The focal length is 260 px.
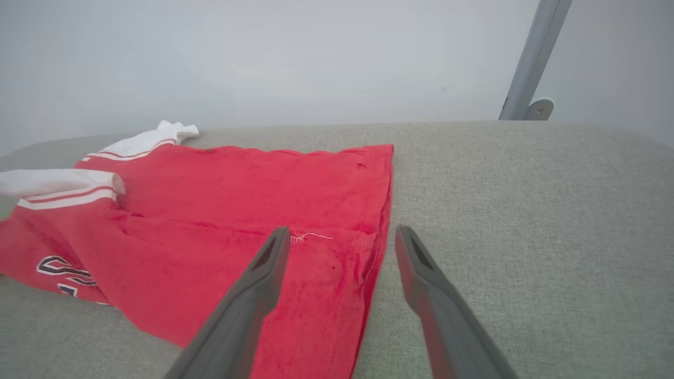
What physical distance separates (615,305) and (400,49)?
0.400m

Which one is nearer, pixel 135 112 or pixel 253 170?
pixel 253 170

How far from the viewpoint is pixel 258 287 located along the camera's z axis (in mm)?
76

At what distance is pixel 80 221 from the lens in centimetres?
23.8

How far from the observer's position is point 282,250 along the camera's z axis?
0.090 m

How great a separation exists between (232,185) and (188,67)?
35.0 centimetres

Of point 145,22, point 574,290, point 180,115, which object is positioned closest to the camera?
point 574,290

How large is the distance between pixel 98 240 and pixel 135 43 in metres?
0.418

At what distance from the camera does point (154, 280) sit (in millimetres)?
201

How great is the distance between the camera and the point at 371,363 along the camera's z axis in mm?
159

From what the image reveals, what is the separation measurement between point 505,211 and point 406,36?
1.035 ft

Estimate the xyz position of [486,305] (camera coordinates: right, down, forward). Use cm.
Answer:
(9.9, 7.7, 16.9)

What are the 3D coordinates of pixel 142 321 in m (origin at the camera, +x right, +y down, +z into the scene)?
(-0.139, 0.096, 0.181)

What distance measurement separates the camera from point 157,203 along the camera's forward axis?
0.885 ft

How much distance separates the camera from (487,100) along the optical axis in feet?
1.491

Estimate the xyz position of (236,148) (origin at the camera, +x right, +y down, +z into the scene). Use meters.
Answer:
(-0.120, -0.047, 0.308)

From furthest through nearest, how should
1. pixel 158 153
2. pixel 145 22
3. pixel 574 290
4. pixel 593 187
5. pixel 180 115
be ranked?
1. pixel 180 115
2. pixel 145 22
3. pixel 158 153
4. pixel 593 187
5. pixel 574 290

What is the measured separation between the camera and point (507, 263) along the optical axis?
184 mm

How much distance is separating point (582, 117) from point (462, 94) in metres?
0.216

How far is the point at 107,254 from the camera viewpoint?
215 mm

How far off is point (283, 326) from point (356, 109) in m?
0.420

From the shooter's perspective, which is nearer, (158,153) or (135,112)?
(158,153)
